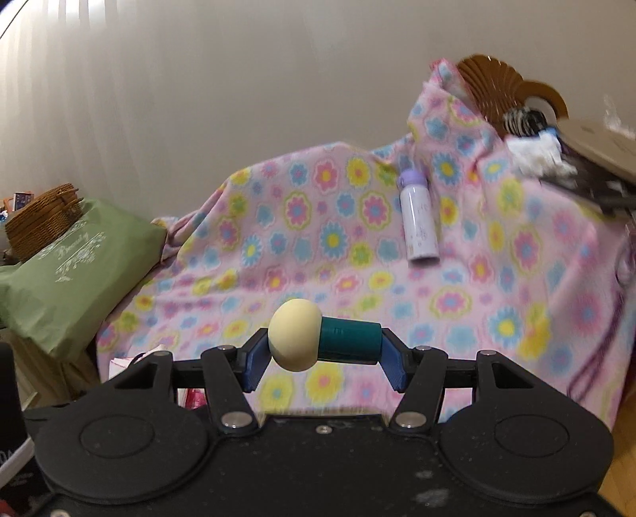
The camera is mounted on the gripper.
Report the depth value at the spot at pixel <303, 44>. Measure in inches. 21.7
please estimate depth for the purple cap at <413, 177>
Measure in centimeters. 57.5
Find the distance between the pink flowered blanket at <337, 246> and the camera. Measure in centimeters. 61.9
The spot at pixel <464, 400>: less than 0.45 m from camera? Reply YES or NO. YES
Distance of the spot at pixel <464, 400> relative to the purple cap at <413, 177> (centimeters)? 44.8
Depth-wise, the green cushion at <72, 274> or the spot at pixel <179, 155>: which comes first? green cushion at <72, 274>
